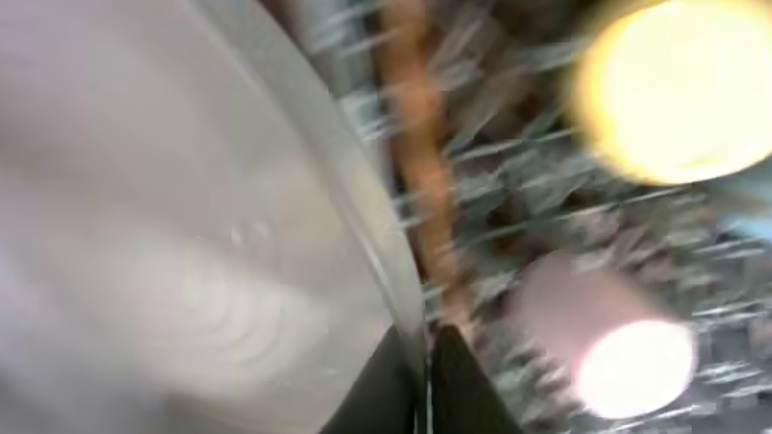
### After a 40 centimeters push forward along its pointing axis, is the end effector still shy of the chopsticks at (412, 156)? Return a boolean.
False

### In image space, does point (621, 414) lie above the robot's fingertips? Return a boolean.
False

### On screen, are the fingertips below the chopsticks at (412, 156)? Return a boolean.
True

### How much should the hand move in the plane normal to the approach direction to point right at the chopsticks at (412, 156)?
Left: 0.7 centimeters; down: 5.1 centimeters

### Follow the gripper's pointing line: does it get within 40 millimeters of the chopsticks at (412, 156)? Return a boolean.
False

